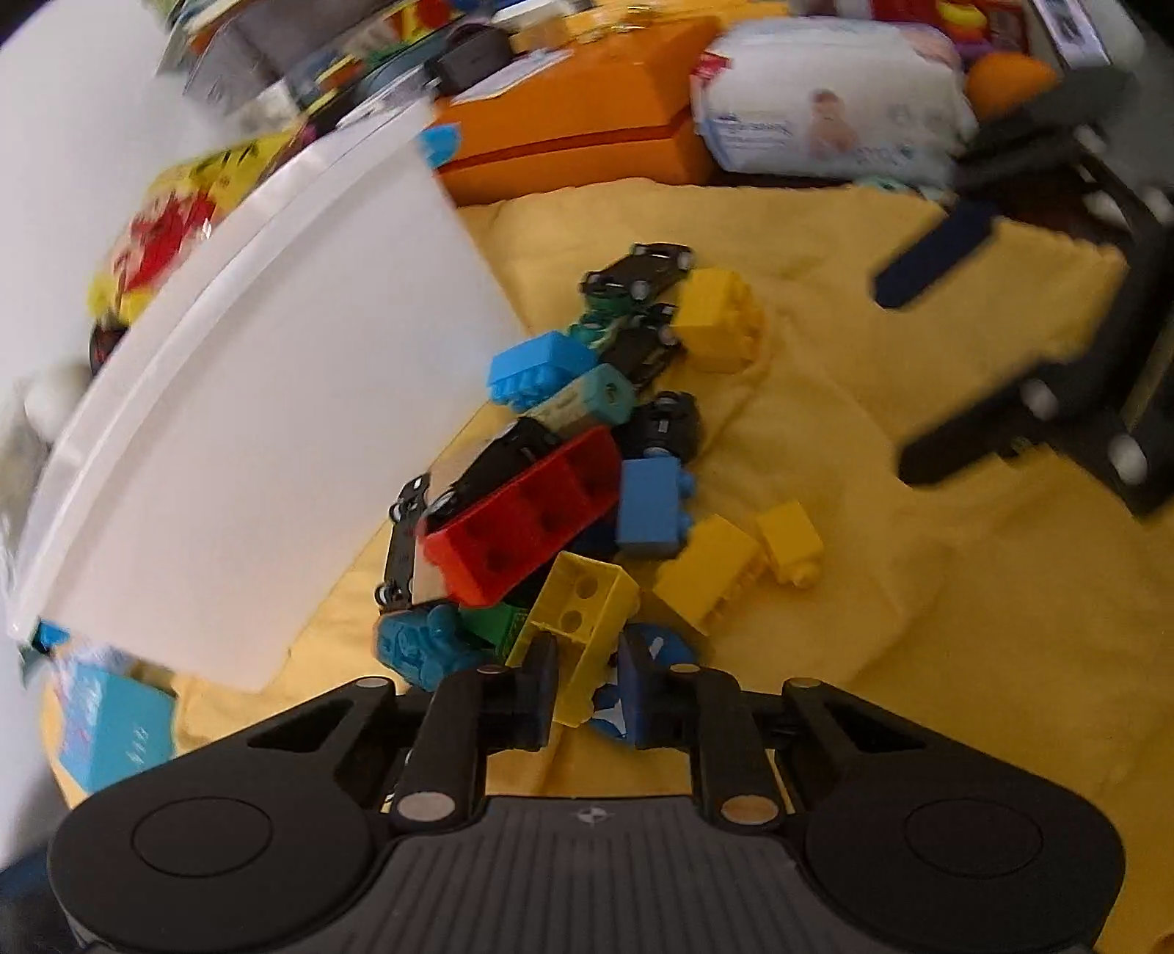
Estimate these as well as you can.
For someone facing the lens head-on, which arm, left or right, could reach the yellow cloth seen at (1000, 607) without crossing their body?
Left

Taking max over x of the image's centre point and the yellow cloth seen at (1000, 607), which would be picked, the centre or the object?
The object

